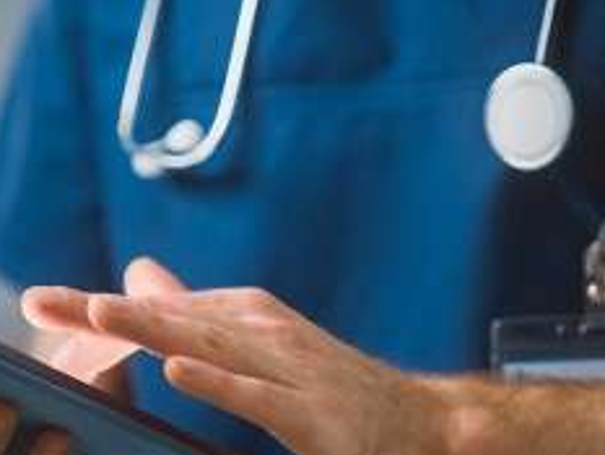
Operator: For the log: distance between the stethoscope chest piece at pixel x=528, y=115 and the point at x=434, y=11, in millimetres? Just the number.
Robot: 86
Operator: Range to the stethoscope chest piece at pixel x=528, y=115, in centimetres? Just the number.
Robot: 118.1
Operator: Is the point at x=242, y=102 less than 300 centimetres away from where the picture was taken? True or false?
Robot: True.
